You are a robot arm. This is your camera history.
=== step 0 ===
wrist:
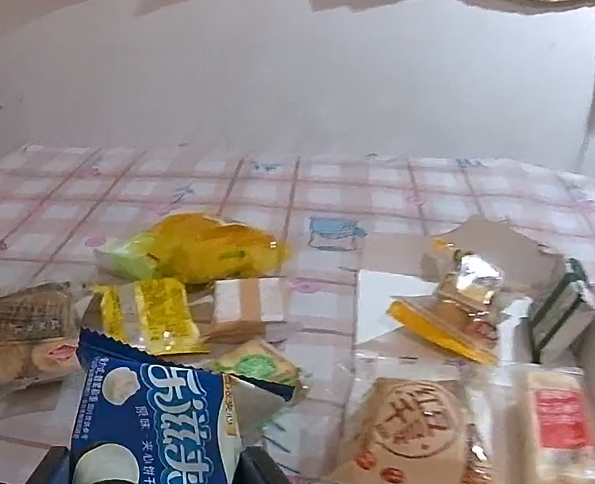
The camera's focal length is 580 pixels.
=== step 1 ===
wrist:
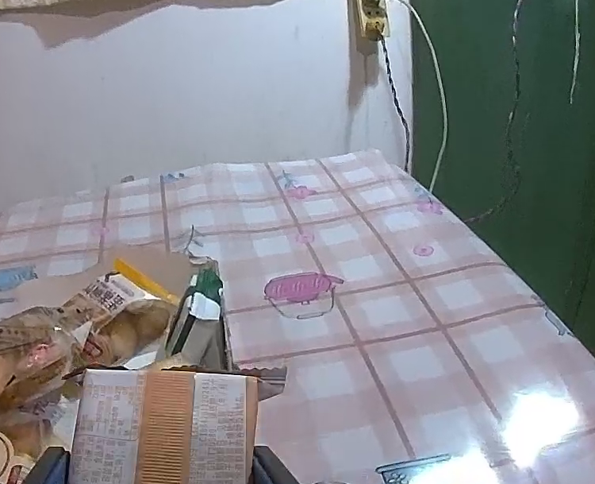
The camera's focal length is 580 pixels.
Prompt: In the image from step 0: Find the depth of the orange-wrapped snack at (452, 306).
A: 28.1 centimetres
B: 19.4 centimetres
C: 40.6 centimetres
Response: C

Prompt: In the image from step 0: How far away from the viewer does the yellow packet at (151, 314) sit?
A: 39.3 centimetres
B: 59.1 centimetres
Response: A

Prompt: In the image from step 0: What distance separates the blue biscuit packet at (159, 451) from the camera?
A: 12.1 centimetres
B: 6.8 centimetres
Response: A

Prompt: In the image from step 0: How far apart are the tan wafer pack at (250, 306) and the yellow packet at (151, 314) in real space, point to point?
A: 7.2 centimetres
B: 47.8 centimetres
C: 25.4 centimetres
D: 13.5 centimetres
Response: A

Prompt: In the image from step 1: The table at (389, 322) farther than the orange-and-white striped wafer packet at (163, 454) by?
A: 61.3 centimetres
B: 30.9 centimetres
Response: B

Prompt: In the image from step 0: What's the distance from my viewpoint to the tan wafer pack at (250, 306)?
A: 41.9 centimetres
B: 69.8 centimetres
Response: A

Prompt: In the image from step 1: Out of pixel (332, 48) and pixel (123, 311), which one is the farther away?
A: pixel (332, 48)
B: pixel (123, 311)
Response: A

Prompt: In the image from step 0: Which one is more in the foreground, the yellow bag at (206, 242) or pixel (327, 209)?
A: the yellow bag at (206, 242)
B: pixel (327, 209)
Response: A

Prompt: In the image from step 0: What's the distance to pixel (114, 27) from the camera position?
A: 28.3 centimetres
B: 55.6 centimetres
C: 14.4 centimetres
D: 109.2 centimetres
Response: D

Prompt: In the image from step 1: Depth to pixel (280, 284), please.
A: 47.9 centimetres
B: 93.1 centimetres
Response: A

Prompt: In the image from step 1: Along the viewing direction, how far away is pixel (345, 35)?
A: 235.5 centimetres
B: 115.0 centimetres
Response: B

